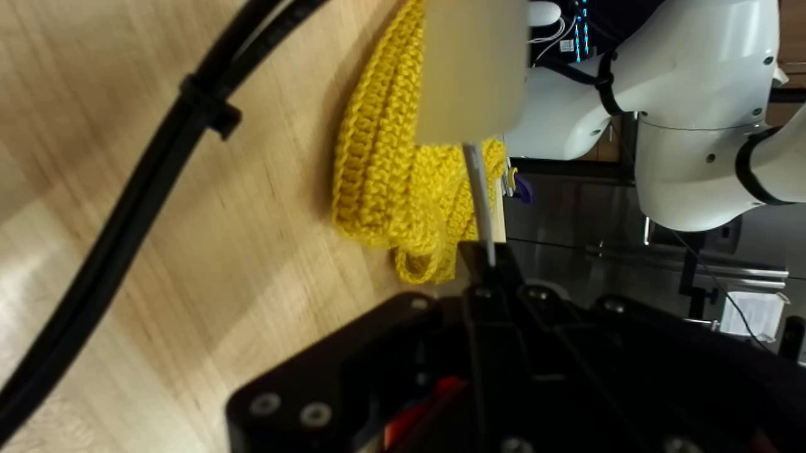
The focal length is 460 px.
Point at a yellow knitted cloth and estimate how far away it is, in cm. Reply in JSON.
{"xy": [401, 186], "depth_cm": 23.8}
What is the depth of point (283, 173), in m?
0.226
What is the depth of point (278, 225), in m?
0.227
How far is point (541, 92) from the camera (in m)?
0.527
